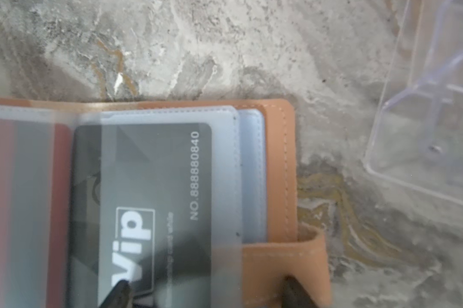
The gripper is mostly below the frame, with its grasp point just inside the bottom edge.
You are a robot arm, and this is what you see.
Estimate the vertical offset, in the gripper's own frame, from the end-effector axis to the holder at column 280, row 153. Up by 36 millimeters.
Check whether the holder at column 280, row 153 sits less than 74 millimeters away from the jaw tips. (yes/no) Yes.
